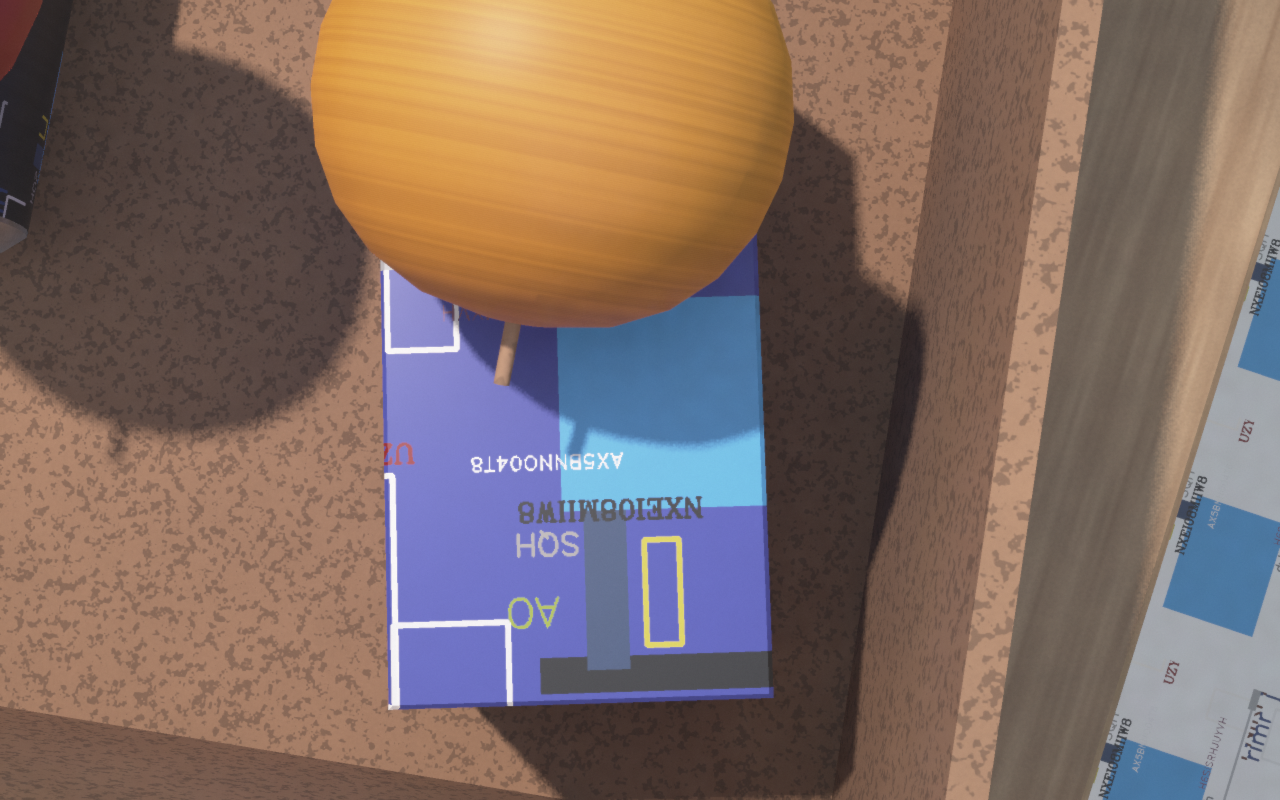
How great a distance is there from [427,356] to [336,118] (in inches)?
2.46

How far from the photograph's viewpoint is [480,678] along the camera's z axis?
28.2 cm

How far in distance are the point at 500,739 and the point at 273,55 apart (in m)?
0.159

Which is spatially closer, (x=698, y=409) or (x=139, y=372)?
(x=698, y=409)

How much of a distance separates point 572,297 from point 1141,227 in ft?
0.605

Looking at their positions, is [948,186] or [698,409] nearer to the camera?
[698,409]

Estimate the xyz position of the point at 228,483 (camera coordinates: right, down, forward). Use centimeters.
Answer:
(-9.0, 1.8, 36.3)

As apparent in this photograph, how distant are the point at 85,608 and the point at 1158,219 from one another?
0.252 metres

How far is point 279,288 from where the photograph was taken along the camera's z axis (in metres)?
0.367

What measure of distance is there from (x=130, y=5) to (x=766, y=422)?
0.557 feet

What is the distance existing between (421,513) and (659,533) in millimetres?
41

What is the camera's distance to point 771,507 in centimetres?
36.3

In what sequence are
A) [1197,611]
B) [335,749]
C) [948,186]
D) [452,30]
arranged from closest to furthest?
[452,30], [948,186], [335,749], [1197,611]

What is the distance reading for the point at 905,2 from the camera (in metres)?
0.372

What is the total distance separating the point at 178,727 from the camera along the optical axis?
0.359m

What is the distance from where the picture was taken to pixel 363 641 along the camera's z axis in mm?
361

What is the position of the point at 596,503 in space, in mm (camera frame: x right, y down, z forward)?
(-7, 18, 285)

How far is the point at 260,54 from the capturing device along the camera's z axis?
371 millimetres

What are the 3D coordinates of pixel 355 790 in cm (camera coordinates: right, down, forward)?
(-5.6, 7.7, 32.9)

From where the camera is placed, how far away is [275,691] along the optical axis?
0.360m

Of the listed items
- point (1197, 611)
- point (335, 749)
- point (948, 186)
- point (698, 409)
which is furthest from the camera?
point (1197, 611)

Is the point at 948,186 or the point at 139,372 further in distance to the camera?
the point at 139,372

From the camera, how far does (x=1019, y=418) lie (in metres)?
0.248
